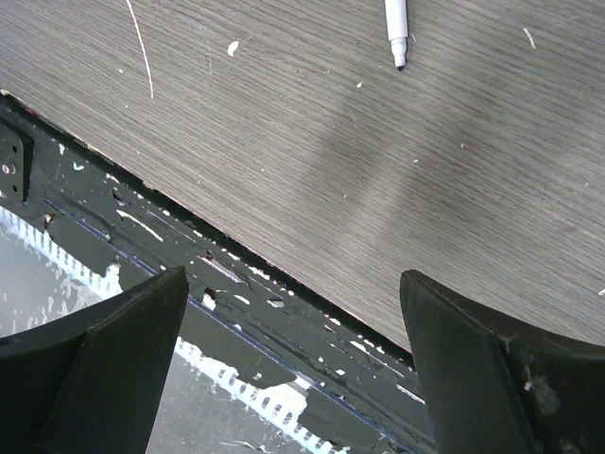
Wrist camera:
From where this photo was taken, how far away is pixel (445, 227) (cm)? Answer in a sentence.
Pixel (445, 227) lies at roughly 20.1 cm from the camera.

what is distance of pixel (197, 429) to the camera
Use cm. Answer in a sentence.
The depth of pixel (197, 429) is 35.9 cm.

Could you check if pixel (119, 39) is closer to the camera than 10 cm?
no

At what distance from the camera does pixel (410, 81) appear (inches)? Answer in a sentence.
Relative to the camera, pixel (410, 81) sits at a depth of 7.2 in.

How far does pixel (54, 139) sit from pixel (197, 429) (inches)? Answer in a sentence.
The distance separating pixel (197, 429) and pixel (54, 139) is roughly 11.6 in.

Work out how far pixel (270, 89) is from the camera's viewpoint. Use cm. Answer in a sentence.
Pixel (270, 89) has a depth from the camera of 21.5 cm.

